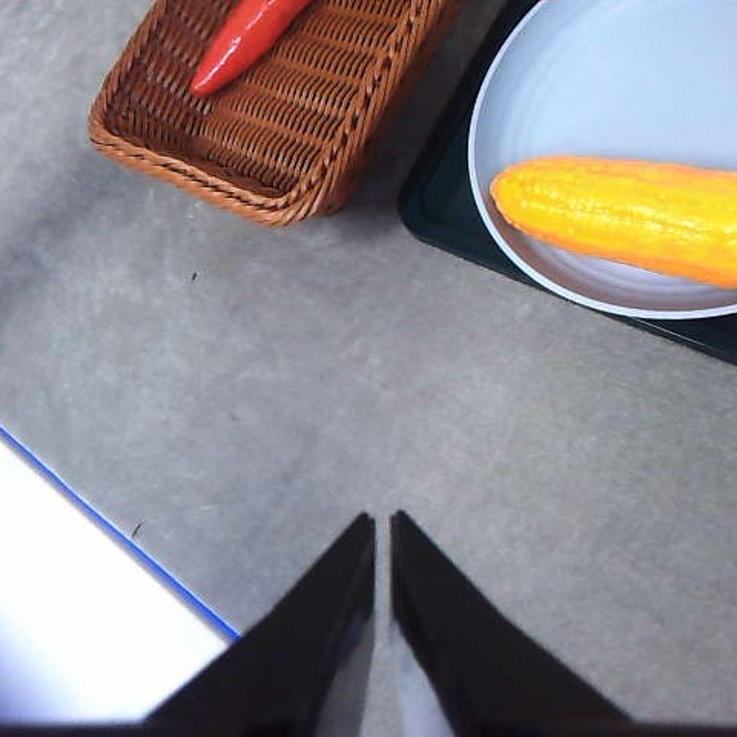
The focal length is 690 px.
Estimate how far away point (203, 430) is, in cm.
40.1
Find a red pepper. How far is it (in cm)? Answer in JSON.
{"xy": [255, 23], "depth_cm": 42.9}
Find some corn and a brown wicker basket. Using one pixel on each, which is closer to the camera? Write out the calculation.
Corn: at (723, 229), depth ≈ 26.7 cm
Brown wicker basket: at (272, 149), depth ≈ 42.7 cm
Comparison: 26.7 < 42.7
Answer: corn
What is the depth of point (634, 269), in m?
0.317
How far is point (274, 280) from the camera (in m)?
0.412
